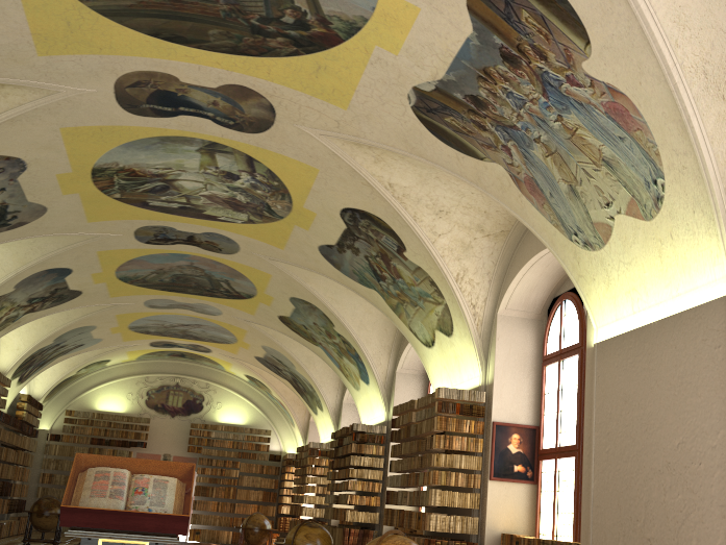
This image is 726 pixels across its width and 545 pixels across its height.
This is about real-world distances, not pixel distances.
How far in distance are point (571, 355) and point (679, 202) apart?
5812 millimetres

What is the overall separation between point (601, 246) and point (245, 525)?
1841cm

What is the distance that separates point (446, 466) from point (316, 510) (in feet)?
51.7

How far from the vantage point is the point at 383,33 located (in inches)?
439

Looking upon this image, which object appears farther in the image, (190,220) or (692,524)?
(190,220)

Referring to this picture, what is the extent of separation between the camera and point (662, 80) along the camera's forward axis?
8.84 meters

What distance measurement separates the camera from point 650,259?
34.2 feet

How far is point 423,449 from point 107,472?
7863 millimetres

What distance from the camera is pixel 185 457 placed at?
3962 cm

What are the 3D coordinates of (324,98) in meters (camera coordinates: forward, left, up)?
(13.27, 0.55, 2.49)

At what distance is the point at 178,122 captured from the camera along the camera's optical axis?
49.7 feet

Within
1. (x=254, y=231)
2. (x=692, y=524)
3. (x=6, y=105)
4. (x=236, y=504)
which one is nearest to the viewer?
(x=692, y=524)

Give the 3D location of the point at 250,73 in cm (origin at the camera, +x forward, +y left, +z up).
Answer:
(1313, 158, 280)

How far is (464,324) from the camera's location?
16701 millimetres

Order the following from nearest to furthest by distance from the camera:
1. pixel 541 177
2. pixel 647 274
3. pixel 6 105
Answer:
pixel 647 274
pixel 541 177
pixel 6 105

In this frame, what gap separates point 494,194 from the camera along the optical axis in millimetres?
12947

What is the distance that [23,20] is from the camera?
11.7 metres

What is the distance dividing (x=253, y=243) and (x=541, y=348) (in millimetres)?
7658

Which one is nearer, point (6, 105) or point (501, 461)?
point (6, 105)

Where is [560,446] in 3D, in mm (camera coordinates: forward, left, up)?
(15051, -3259, -2865)

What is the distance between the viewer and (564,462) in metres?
14.8

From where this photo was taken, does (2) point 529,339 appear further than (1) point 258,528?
No

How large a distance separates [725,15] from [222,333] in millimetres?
26128
